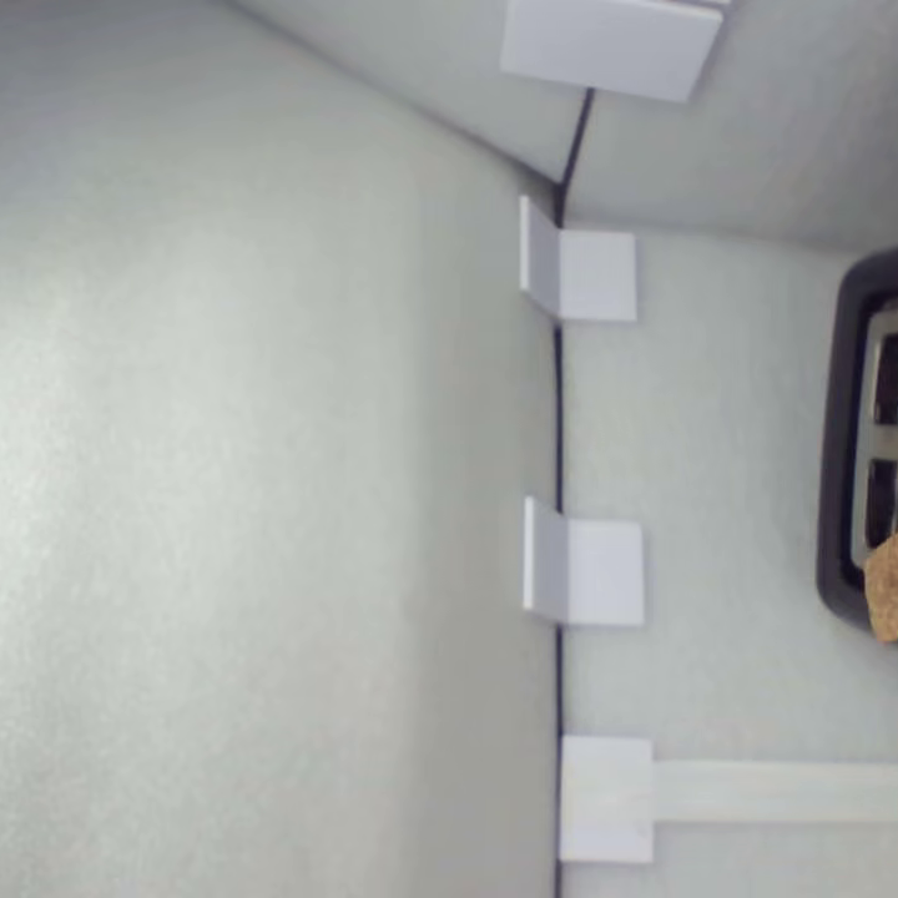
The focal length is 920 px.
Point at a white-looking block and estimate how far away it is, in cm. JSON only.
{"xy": [583, 578], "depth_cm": 63.4}
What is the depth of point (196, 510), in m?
0.44
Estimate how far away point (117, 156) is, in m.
0.46
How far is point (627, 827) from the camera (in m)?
0.57
